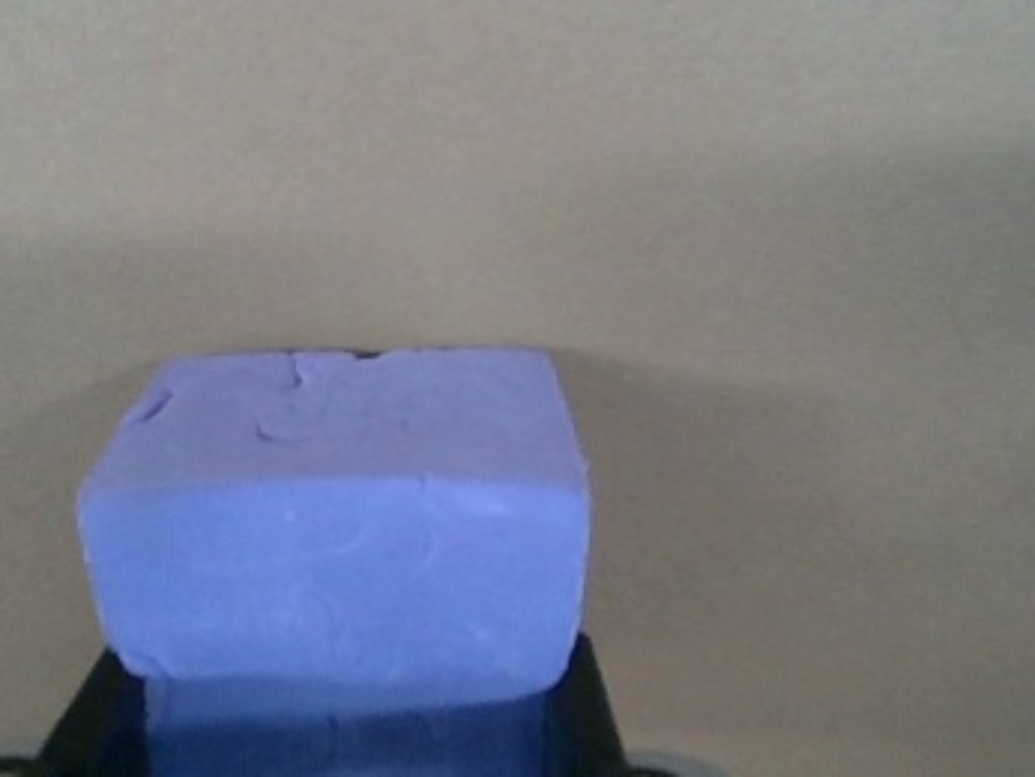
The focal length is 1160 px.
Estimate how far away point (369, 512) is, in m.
0.130
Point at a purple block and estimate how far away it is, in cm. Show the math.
Pixel: (351, 530)
Endpoints: (82, 528), (587, 528)
Size in pixels = 587 − 82 = 505 px
Physical size ≈ 5.8 cm
Distance from the camera = focal length × physical size / size in pixels = 1160 × 5.8 / 505 = 13.3 cm
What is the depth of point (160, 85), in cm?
18.2
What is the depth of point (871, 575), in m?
0.195
